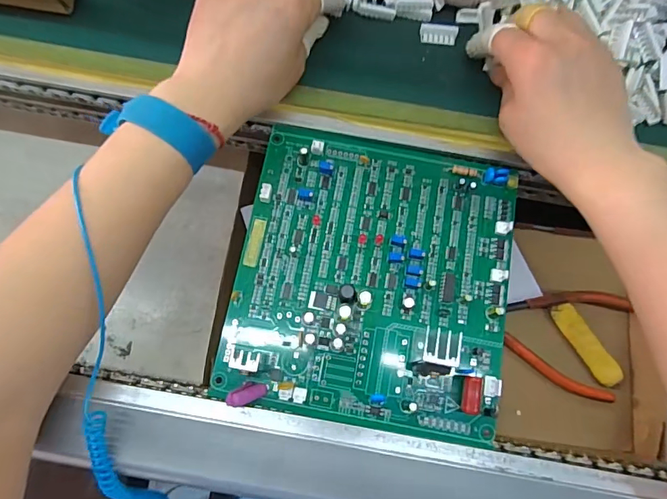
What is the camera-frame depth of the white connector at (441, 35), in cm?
33.5
